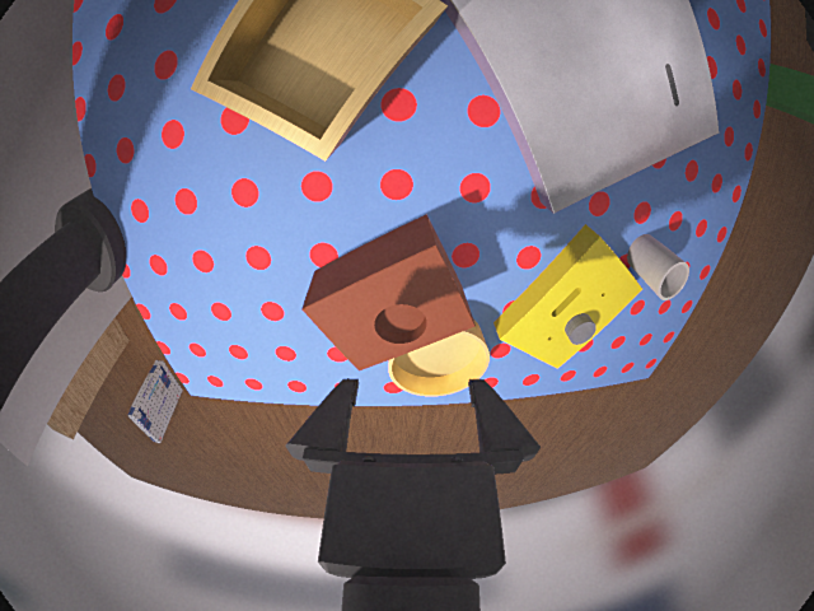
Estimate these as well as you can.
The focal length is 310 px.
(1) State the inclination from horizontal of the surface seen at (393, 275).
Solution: 0°
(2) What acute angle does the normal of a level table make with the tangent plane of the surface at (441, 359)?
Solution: 90°
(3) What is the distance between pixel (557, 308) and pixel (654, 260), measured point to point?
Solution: 0.09m
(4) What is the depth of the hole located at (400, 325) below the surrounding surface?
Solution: 0.01m
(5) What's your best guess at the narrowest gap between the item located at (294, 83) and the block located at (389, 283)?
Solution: 0.06m
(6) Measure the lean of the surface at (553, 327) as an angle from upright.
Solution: 90°
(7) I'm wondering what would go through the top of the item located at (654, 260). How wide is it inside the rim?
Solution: 0.03m
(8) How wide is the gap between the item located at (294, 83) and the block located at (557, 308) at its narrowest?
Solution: 0.17m
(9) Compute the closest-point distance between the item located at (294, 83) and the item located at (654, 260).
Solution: 0.22m
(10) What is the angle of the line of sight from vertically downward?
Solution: 38°
